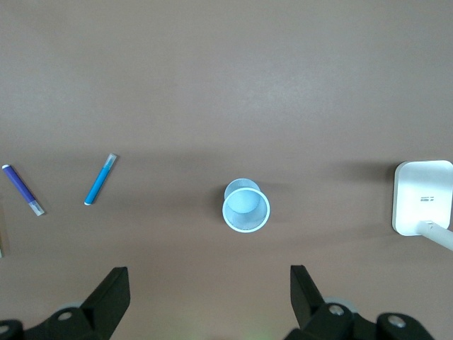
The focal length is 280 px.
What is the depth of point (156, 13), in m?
0.55
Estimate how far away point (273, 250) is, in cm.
63.8
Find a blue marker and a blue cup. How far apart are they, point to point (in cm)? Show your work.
Blue marker: pixel (102, 175), depth ≈ 59.9 cm
Blue cup: pixel (245, 210), depth ≈ 61.4 cm
Gap in the image plane ≈ 32.4 cm
Depth gap = 61.4 - 59.9 = 1.5 cm
Straight-line distance = √(gap in the image plane² + depth gap²) = √(32.4² + 1.5²) = 32.4 cm
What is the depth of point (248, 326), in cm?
67.8
